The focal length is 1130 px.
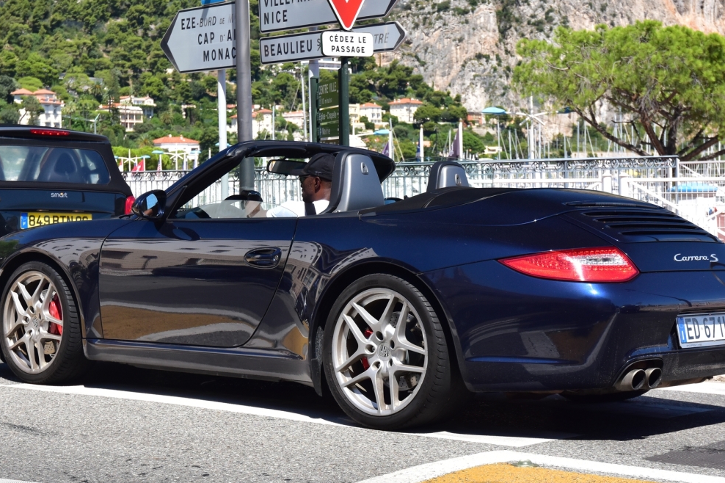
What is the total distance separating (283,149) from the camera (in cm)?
594

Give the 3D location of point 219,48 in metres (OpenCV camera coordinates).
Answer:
(-1.60, -2.15, 12.53)

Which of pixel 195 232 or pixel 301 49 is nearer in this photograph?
pixel 195 232

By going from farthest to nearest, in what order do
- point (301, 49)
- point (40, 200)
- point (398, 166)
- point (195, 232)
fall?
point (398, 166), point (301, 49), point (40, 200), point (195, 232)

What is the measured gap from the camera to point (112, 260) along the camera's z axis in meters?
5.95

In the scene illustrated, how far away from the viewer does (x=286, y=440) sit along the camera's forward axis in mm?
4768

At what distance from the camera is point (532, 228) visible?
15.3ft

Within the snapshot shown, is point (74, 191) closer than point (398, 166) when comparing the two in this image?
Yes

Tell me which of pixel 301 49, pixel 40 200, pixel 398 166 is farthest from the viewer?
pixel 398 166

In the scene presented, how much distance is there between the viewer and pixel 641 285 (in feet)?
14.9

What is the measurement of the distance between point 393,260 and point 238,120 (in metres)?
6.63

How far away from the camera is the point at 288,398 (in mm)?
5964

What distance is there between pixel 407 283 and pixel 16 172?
15.1ft

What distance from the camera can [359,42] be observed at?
8248 mm

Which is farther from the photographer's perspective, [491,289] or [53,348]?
[53,348]

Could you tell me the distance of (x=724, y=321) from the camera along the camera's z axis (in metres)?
4.88

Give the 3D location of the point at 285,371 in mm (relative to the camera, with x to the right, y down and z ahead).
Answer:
(-355, 599, 5232)

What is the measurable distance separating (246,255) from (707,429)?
2.27 m

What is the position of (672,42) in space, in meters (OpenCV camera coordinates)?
(16.62, -10.68, 60.21)

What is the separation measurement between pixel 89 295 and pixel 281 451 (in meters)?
1.97

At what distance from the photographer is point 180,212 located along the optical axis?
5.98 metres

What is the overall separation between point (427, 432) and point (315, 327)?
2.29ft

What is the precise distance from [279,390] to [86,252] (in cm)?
129
